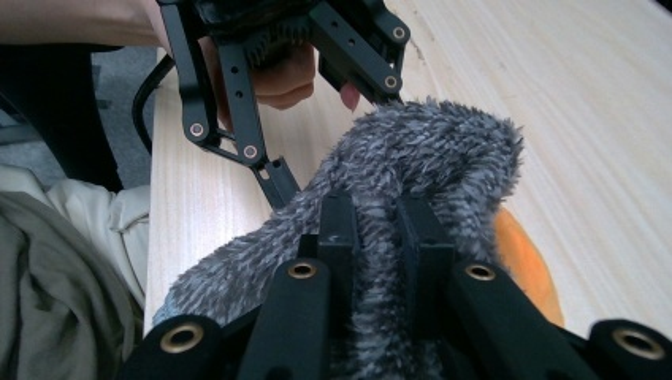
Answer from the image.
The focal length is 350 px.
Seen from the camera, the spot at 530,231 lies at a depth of 25.3 centimeters.
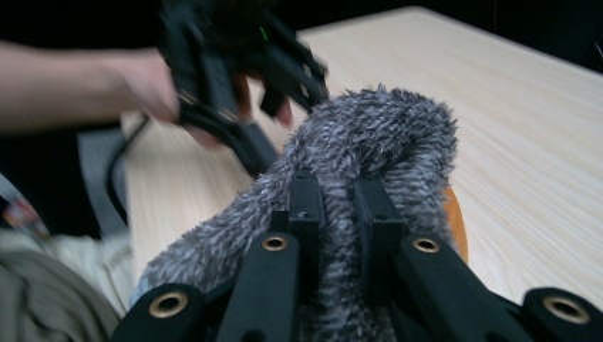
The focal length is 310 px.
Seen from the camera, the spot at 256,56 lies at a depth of 19.6 centimeters.
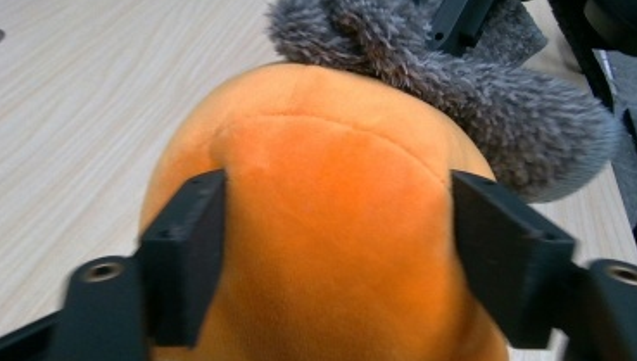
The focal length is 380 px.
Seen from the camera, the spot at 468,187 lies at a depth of 8.5 centimeters.
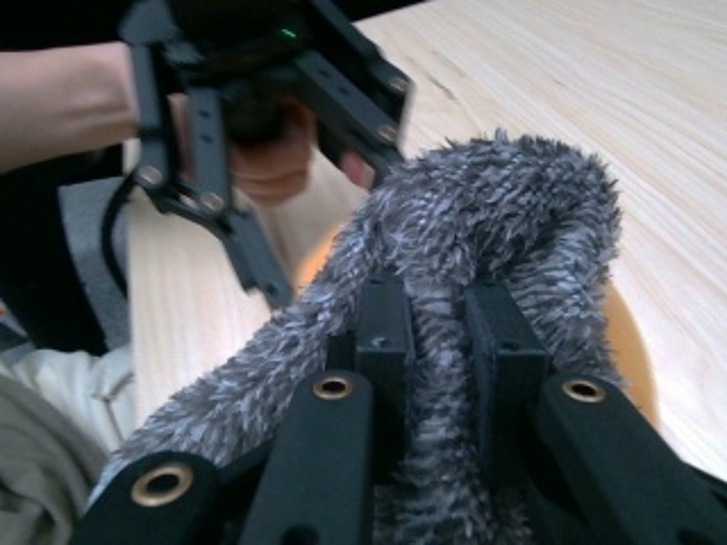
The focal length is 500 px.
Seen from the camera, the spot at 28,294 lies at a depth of 42.8 centimeters.
